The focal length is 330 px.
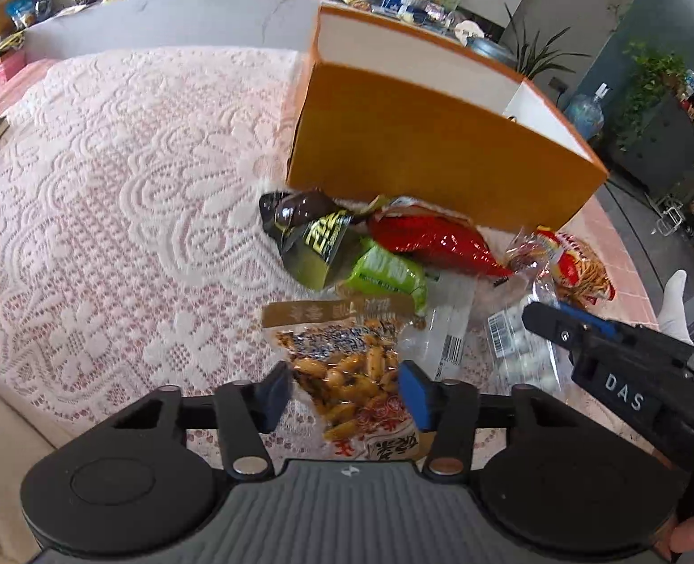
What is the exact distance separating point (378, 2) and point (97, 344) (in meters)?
1.968

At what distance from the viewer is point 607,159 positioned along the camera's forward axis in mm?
1954

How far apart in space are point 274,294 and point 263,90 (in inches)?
11.07

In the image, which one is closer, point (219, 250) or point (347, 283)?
point (347, 283)

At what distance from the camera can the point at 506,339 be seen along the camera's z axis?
0.202m

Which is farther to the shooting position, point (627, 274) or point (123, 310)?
point (627, 274)

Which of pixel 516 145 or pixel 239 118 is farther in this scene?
pixel 239 118

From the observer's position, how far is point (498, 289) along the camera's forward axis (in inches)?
10.72

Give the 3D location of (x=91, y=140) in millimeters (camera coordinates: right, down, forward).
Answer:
(-260, -146, 244)

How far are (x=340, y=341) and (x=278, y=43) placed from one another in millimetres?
1694

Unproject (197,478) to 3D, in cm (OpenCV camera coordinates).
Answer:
(-3.0, 3.9, 5.3)

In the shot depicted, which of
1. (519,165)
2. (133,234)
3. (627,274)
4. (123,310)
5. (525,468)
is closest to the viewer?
(525,468)

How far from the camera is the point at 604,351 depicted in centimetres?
10.5

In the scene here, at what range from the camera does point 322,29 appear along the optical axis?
307mm

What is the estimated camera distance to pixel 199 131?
0.927 feet

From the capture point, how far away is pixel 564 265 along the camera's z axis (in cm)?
27.5

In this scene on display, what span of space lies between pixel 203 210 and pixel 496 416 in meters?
0.235

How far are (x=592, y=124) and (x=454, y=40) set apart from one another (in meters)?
1.204

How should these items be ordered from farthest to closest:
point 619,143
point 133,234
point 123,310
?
point 619,143 → point 133,234 → point 123,310

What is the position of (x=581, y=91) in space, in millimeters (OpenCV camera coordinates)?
(1718, -1418, 1697)

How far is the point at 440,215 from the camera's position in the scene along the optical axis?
238 mm

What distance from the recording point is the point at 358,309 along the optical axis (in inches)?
6.74

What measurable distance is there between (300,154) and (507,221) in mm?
212
